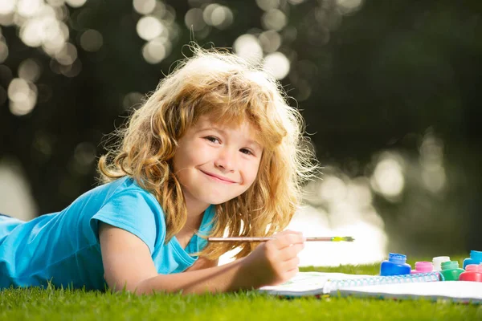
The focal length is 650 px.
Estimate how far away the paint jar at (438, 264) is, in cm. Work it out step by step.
Endpoints: (432, 260), (450, 260)
Actual size ≈ 8.4 cm
Size in the image = 450 - 432 = 18 px
Depth = focal length × actual size / size in the image = 650 × 8.4 / 18 = 303.3 cm
